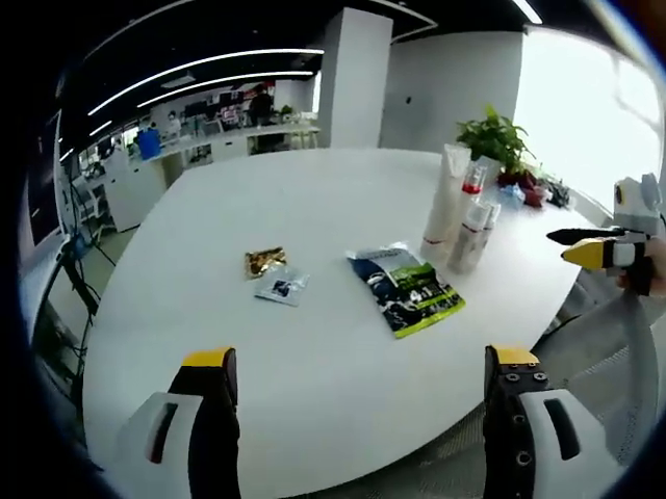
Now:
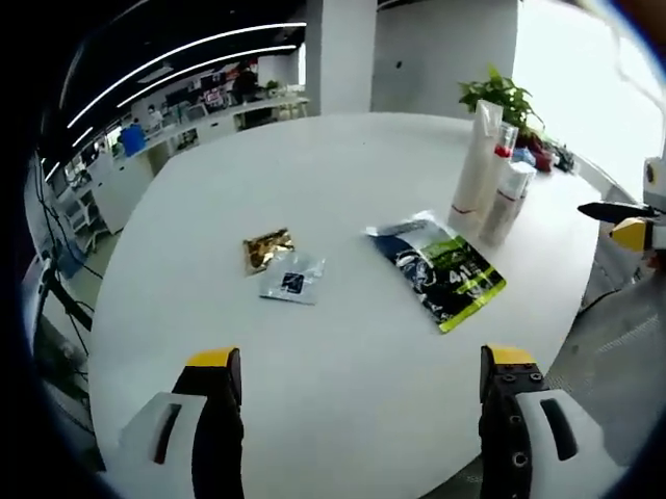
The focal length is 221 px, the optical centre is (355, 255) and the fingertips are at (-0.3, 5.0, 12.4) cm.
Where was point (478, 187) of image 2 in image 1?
[447, 221]
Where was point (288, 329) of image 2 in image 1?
[273, 322]
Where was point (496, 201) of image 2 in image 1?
[461, 232]
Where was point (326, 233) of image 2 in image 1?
[314, 253]
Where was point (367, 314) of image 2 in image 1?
[337, 318]
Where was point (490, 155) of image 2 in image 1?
[458, 192]
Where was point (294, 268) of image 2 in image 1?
[284, 277]
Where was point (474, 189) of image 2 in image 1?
[443, 222]
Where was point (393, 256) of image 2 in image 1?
[366, 276]
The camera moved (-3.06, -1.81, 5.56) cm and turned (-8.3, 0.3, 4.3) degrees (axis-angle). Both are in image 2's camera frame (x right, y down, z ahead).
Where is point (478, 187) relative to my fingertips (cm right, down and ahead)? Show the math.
Match in image 1: (447, 221)
Lens distortion: too large to triangulate
Estimated depth ≈ 24.4 cm
Right of the camera ≈ 15.9 cm
Down from the camera ≈ -8.8 cm
Offset = (right, down, depth) - fingertips = (15.9, -8.8, 24.4) - (-0.3, 5.0, 12.4) = (16.2, -13.8, 12.0) cm
Between the fingers? no
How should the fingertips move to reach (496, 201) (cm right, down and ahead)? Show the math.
Match in image 1: (461, 232)
Lens distortion: too large to triangulate
Estimated depth ≈ 23.2 cm
Right of the camera ≈ 18.0 cm
Down from the camera ≈ -7.0 cm
Offset = (right, down, depth) - fingertips = (18.0, -7.0, 23.2) - (-0.3, 5.0, 12.4) = (18.3, -12.0, 10.8) cm
Between the fingers? no
